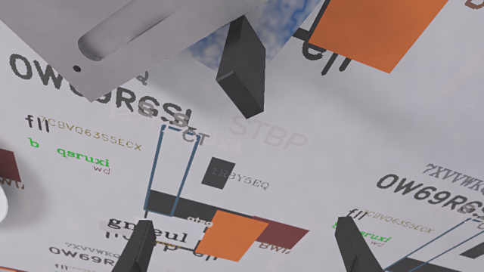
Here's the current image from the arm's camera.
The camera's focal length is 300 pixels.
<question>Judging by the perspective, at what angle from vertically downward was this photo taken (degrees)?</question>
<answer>42</answer>
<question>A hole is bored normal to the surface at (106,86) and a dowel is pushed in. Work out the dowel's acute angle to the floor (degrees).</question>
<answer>90</answer>
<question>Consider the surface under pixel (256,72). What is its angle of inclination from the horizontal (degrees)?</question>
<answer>90</answer>
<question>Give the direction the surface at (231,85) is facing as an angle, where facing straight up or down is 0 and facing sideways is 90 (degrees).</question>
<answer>0</answer>
